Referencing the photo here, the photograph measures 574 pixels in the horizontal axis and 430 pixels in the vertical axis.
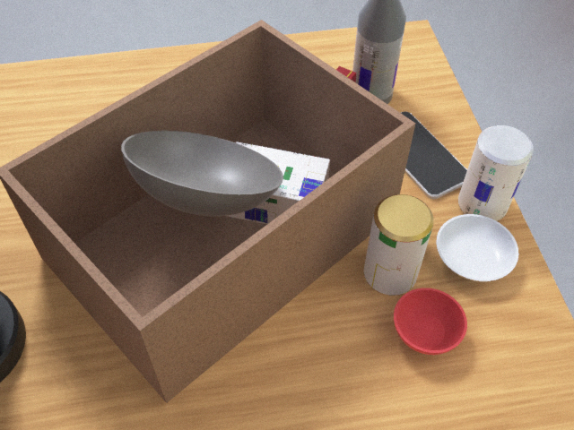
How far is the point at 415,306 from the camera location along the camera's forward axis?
2.580 ft

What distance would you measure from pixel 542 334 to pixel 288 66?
17.88 inches

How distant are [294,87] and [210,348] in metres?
0.363

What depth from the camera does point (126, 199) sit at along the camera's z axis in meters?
0.871

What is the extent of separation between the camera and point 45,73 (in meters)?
1.049

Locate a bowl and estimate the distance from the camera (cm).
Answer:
(477, 247), 84.6 cm

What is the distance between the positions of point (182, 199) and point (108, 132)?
0.155 metres

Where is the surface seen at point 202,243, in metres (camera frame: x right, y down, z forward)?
(-0.109, 0.036, 0.849)

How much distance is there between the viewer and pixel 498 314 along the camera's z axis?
792 mm

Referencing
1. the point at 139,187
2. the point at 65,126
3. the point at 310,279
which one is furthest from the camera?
the point at 65,126

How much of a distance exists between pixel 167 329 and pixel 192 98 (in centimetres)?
33.8

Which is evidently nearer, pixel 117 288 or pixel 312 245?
pixel 312 245

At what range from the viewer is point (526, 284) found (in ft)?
2.684

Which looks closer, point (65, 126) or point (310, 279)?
point (310, 279)

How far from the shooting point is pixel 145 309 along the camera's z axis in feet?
2.594

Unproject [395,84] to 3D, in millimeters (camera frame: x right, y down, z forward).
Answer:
(170, -205, 1039)

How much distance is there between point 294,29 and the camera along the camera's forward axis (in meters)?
2.301

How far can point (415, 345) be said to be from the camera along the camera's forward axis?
760 millimetres
